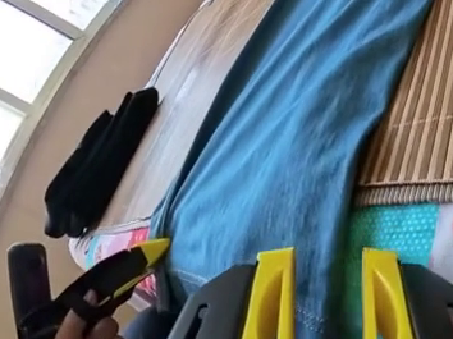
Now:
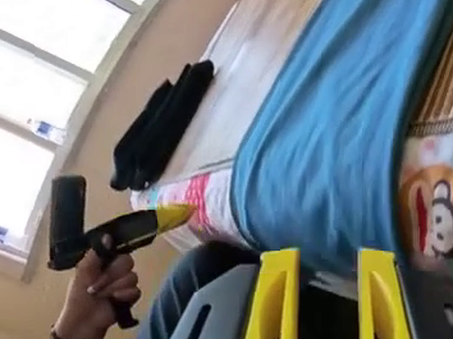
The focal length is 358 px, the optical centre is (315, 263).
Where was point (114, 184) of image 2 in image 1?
[49, 232]
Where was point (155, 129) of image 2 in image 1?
[93, 166]
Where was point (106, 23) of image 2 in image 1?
[47, 50]
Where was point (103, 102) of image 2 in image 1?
[39, 137]
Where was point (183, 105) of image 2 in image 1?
[124, 138]
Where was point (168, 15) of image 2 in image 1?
[110, 42]
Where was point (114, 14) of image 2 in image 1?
[56, 41]
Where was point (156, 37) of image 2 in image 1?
[97, 66]
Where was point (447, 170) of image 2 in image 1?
out of view
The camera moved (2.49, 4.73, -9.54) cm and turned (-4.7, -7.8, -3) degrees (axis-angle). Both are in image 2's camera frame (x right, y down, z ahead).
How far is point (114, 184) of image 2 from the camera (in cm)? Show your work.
Same point in image 1: (49, 232)
Lens distortion: too large to triangulate
Estimated depth ≈ 86.5 cm
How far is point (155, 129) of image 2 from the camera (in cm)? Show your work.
Same point in image 1: (93, 166)
Lens distortion: too large to triangulate
Estimated depth ≈ 75.5 cm
